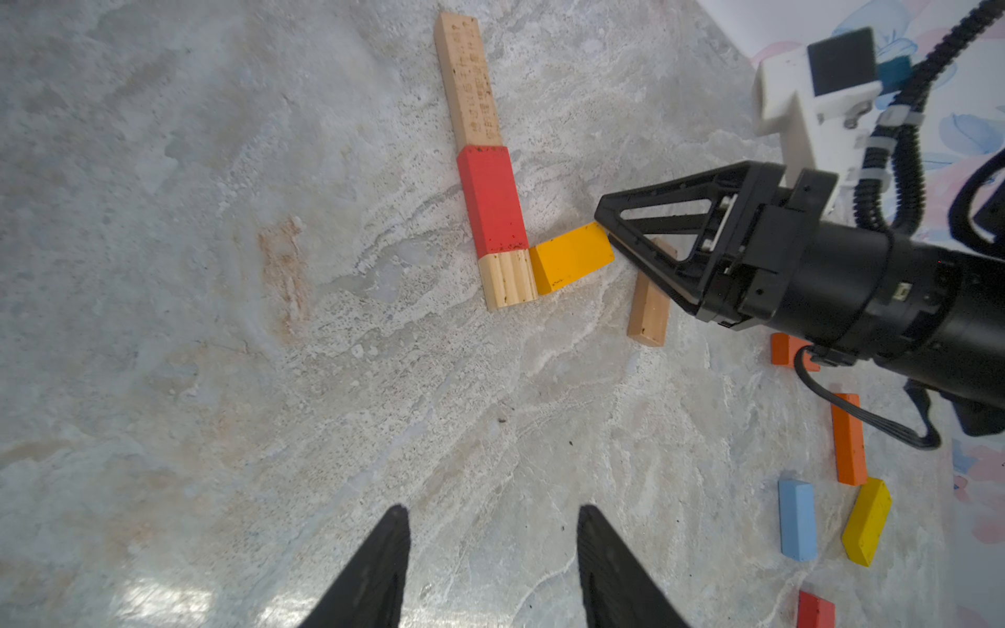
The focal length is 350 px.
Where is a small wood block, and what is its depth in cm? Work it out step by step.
Position in the image: (860, 539)
Opposite edges: (853, 561), (880, 479)
Apparent size = √((880 − 853)² + (561 − 479)²) = 86 px
Real size ≈ 9.3 cm
Depth = focal length × real size ÷ apparent size = 350 × 9.3 ÷ 86 = 37.8 cm
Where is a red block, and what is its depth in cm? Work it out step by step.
Position in the image: (493, 212)
Opposite edges: (480, 146), (503, 251)
Apparent size = √((503 − 480)² + (251 − 146)²) = 107 px
Real size ≈ 5.9 cm
Depth = focal length × real size ÷ apparent size = 350 × 5.9 ÷ 107 = 19.3 cm
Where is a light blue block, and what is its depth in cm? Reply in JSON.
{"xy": [797, 511], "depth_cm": 31.7}
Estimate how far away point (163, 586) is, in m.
0.138
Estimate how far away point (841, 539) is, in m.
0.372
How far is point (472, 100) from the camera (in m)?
0.207
